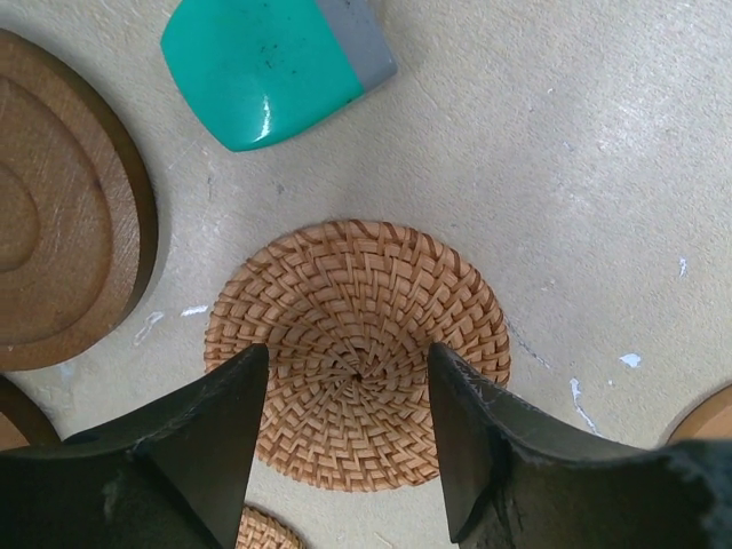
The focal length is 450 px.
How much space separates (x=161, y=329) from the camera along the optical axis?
158 mm

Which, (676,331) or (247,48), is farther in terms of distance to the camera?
(676,331)

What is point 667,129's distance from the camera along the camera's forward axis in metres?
0.13

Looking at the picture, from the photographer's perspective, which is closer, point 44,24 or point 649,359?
point 44,24

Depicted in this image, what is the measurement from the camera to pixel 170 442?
7.5cm

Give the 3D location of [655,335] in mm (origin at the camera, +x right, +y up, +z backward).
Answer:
(101, -20, -157)

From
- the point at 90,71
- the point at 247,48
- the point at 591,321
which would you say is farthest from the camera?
the point at 591,321

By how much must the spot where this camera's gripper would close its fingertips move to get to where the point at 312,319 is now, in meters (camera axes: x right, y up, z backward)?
(-0.012, 0.011, -0.002)

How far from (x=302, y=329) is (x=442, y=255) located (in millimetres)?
53

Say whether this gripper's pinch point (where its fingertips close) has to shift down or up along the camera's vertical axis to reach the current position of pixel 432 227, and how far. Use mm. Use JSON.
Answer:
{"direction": "up", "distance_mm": 42}

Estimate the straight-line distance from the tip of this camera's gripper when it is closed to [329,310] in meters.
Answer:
0.01

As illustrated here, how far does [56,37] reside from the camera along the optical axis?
12.8cm

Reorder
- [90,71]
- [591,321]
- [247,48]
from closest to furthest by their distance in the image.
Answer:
[247,48], [90,71], [591,321]

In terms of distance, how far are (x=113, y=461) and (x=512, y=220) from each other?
0.12m

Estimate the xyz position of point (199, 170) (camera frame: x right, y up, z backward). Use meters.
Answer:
(-0.054, 0.034, -0.140)

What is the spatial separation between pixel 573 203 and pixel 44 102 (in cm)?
16.1

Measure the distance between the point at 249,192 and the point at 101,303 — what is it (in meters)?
0.06

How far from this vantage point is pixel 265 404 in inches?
6.34

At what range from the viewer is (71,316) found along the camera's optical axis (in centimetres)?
14.6

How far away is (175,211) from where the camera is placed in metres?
0.14

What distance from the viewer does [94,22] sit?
12.7 centimetres

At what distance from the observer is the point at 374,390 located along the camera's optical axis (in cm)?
16.0

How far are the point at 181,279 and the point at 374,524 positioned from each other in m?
0.13

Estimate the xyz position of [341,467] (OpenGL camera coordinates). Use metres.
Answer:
(-0.012, -0.073, -0.171)

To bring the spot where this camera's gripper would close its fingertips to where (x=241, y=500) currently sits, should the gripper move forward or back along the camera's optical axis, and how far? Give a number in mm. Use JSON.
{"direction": "back", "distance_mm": 31}

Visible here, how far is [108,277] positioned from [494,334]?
12.8 centimetres

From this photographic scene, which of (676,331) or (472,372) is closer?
(472,372)
